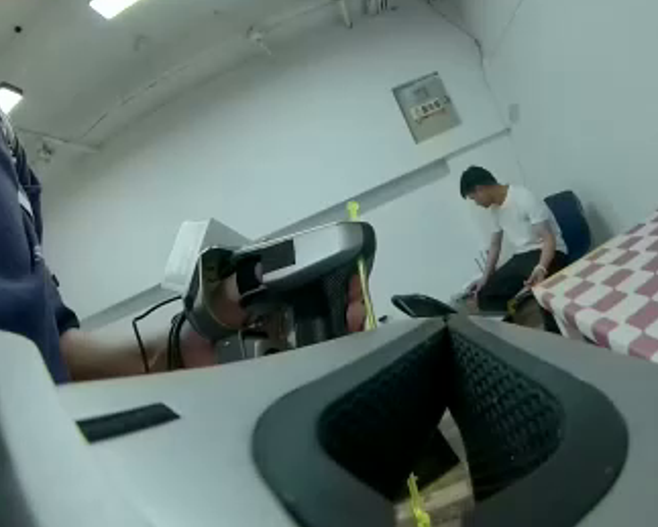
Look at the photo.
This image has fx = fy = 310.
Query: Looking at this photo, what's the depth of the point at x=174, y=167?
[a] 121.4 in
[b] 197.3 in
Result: a
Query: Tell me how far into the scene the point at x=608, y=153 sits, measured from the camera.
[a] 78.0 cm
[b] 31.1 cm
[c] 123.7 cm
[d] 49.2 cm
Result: c
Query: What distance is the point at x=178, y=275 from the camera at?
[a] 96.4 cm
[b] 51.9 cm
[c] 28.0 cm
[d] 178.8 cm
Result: c
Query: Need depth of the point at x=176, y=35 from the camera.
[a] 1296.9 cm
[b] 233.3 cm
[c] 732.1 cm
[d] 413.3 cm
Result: b
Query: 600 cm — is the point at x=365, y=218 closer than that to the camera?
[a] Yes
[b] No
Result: a
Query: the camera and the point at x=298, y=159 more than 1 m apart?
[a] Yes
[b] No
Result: a
